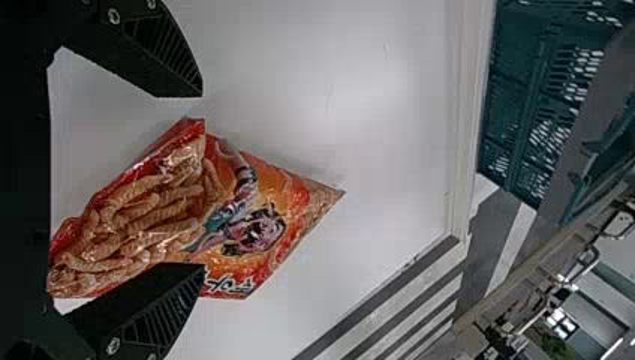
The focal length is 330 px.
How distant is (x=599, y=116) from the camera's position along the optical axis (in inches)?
12.55

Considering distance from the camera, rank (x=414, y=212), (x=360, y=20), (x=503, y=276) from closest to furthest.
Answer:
(x=360, y=20)
(x=414, y=212)
(x=503, y=276)

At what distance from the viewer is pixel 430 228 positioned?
24.54 inches

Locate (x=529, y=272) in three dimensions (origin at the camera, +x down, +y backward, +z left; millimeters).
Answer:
(1748, -6021, -3858)

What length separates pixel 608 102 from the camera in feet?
0.996

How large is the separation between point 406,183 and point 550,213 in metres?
0.208

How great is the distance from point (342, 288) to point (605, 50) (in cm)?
46.1

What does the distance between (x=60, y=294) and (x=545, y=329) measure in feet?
49.733

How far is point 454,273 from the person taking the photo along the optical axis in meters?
3.820

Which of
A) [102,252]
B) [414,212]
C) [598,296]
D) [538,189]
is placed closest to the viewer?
[102,252]

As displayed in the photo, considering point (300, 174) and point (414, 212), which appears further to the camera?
point (414, 212)

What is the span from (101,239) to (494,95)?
44.7cm

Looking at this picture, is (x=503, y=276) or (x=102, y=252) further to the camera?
(x=503, y=276)

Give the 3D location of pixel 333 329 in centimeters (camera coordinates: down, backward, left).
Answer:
(126.9, -273.1, -8.9)

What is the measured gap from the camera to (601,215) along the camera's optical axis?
6684mm

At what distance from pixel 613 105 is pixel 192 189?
0.379 meters

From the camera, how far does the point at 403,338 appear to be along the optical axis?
13.980 feet

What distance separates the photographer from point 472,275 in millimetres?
4396

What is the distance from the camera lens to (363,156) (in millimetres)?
391

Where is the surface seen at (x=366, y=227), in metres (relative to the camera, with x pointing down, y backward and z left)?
(0.073, -0.488, -0.065)

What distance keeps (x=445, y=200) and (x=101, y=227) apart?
20.87 inches

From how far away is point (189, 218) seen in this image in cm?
22.6

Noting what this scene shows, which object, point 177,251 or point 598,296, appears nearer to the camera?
point 177,251
